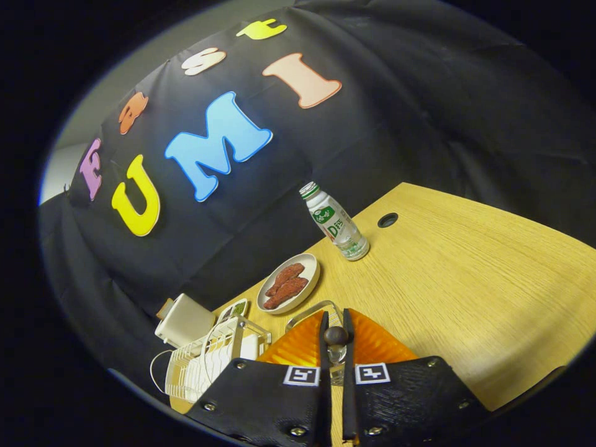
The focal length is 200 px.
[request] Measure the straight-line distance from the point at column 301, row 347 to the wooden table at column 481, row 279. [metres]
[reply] roughly 0.238 m
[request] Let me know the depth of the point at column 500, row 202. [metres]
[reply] roughly 0.419 m
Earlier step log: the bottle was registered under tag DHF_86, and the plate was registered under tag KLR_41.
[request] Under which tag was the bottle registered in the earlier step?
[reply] The bottle was registered under tag DHF_86.
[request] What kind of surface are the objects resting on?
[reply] A light wooden tabletop.
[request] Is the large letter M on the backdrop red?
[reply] No, the large letter M is blue.
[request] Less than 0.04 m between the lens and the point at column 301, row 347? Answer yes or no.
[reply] no
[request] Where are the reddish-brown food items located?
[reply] The reddish-brown food items are on a round, pale plate.
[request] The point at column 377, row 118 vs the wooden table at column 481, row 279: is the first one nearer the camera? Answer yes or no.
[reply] no
